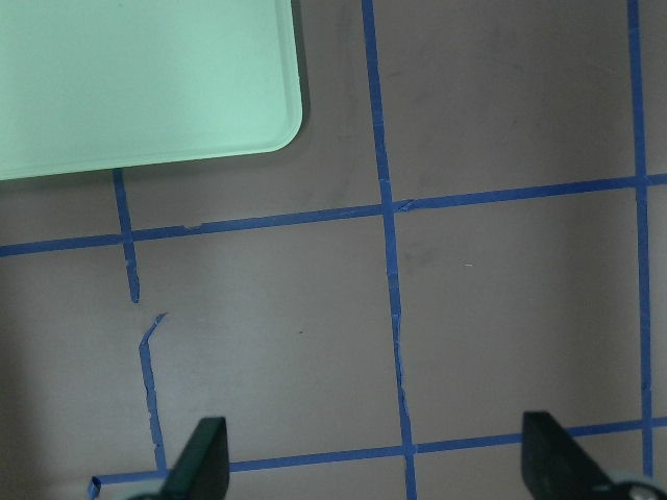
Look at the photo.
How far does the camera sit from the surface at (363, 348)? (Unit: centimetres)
Maybe 46.4 cm.
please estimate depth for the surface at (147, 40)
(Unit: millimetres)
About 425 mm.
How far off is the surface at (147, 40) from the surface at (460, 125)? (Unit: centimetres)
My estimate is 28.9 cm.
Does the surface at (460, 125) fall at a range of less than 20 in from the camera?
Yes
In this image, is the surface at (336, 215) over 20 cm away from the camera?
Yes
